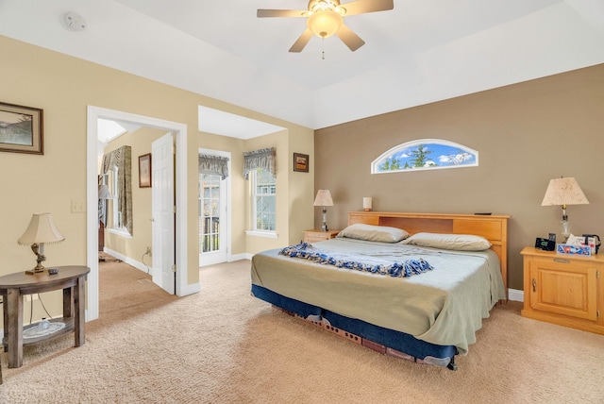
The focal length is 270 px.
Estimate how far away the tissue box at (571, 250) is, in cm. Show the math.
Edges: (556, 248), (591, 251)
Physical span ~ 33.9 cm
Span in the image = sqrt((591 - 556)**2 + (251 - 248)**2) = 35 px
Depth = focal length * physical span / span in the image = 270 * 33.9 / 35 = 261.5 cm
